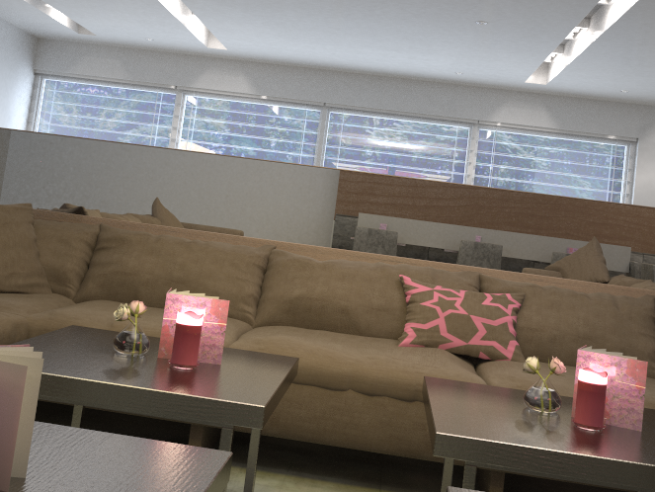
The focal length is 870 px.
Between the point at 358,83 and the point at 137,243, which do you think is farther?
the point at 358,83

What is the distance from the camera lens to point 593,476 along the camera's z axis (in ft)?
5.85

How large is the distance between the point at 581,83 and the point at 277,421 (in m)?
7.12

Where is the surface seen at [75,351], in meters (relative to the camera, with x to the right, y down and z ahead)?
(-0.61, 0.25, 2.14)

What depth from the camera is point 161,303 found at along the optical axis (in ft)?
10.6

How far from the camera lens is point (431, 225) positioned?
3532 millimetres

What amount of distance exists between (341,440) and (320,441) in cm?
6

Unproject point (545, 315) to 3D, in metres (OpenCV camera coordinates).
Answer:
(0.78, 0.24, 3.18)

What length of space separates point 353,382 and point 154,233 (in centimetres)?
128

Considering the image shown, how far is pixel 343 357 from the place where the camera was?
276cm

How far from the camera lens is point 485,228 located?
3515 millimetres

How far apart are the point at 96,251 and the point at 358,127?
23.0ft

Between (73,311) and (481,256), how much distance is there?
1584 millimetres

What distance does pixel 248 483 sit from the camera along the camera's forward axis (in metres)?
2.40

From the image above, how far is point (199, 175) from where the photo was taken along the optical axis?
11.8 ft

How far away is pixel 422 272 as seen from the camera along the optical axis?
10.7 ft

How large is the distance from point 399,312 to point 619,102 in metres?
7.48

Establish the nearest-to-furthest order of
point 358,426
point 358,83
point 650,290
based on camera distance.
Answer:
point 358,426 < point 650,290 < point 358,83

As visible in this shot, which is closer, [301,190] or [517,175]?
[301,190]

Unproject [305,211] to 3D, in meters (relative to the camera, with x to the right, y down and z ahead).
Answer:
(-0.09, -0.14, 3.57)

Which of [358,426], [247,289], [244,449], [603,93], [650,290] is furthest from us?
[603,93]

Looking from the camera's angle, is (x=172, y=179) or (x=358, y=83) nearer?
(x=172, y=179)

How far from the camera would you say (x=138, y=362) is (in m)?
2.11
